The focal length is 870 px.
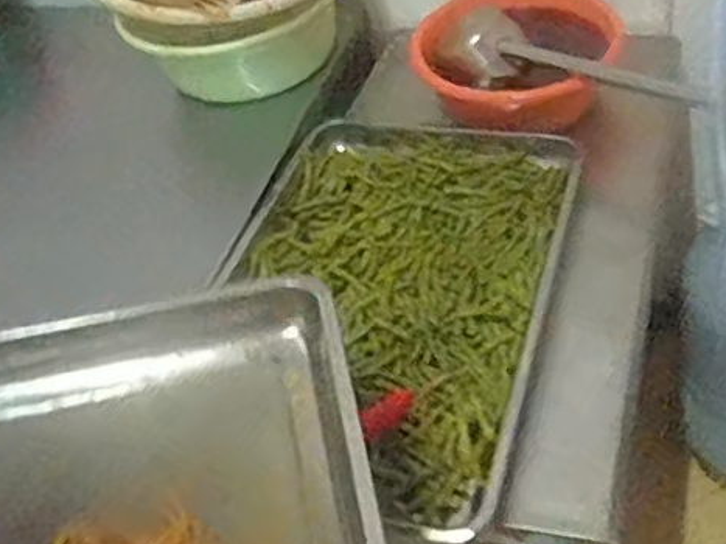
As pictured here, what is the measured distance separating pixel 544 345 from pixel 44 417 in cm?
47.7

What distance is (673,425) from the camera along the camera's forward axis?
143.7 centimetres

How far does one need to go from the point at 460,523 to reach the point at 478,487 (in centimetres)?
3.7

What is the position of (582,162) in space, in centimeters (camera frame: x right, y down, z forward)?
(27.8, -13.8, 106.1)

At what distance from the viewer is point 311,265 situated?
1054 mm

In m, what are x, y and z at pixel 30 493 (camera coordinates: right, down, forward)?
(-0.227, 0.154, 0.676)

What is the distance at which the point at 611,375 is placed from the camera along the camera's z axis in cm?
91.3

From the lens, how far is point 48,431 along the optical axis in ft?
2.269

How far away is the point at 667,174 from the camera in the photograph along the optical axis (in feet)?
3.406

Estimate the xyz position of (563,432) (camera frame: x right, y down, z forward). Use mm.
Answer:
(203, 161, 860)

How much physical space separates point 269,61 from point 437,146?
0.980 feet

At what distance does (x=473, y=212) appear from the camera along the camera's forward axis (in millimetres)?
1064

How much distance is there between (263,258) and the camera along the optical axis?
107.5 cm

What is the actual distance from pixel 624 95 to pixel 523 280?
0.277 m

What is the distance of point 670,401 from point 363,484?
0.955 m

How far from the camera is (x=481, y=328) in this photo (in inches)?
36.55

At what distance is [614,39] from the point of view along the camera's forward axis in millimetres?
1214
